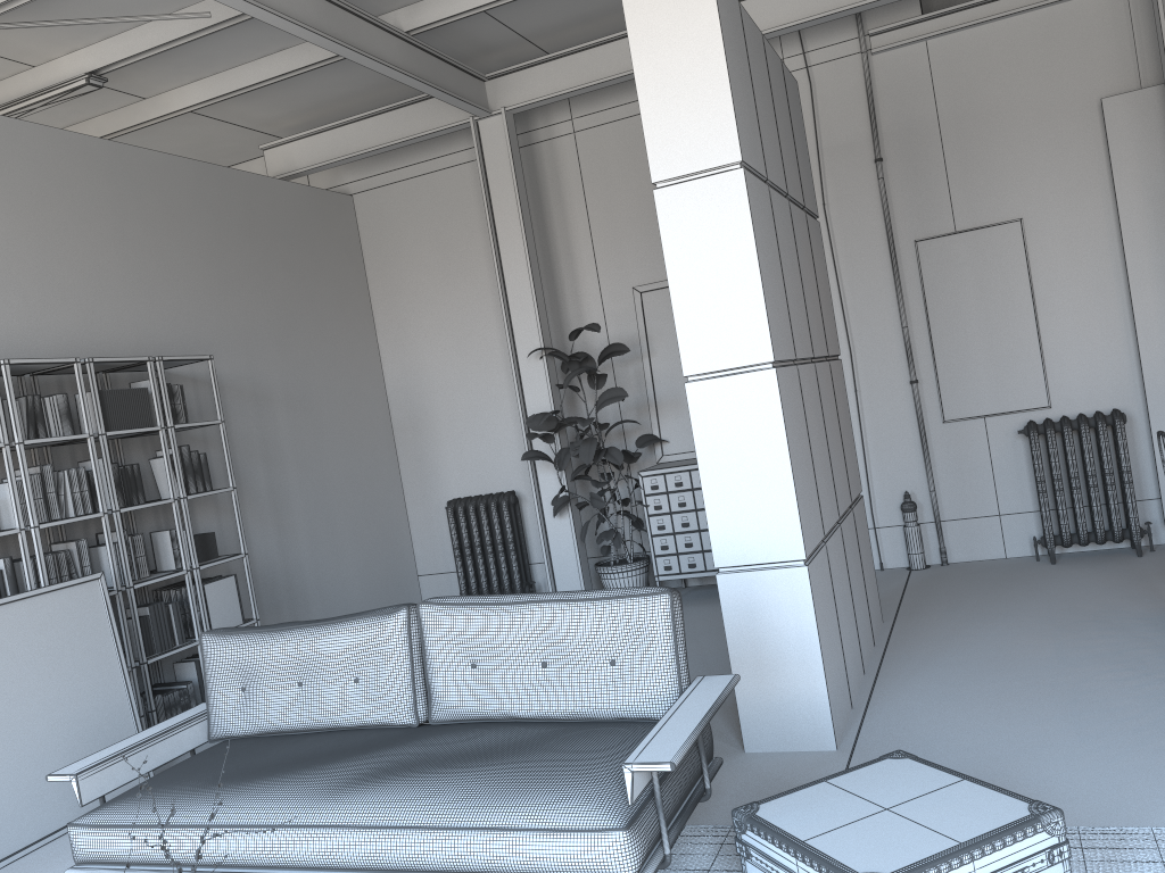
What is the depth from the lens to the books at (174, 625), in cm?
589.0
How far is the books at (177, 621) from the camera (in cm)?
591.3
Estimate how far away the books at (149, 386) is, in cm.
603.1
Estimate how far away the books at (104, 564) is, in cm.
564.3
